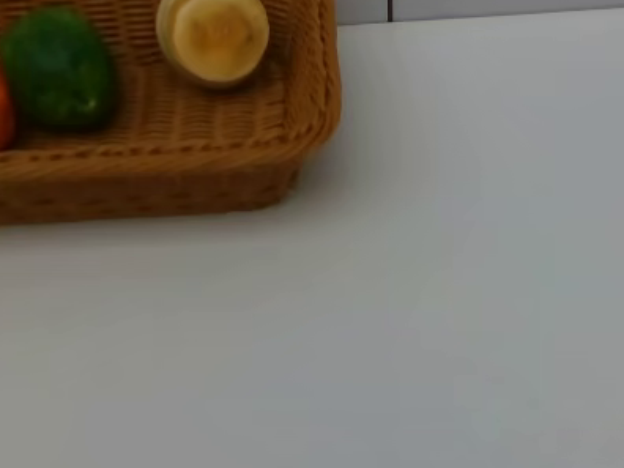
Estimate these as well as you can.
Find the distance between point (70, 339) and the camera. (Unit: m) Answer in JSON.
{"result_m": 0.495}
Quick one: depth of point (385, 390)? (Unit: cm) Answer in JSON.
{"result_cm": 46.0}
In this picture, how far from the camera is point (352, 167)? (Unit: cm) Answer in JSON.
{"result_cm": 57.9}
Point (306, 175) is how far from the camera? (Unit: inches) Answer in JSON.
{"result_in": 22.7}
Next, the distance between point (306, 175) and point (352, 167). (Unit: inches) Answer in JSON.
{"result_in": 1.1}
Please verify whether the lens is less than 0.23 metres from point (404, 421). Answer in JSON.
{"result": false}
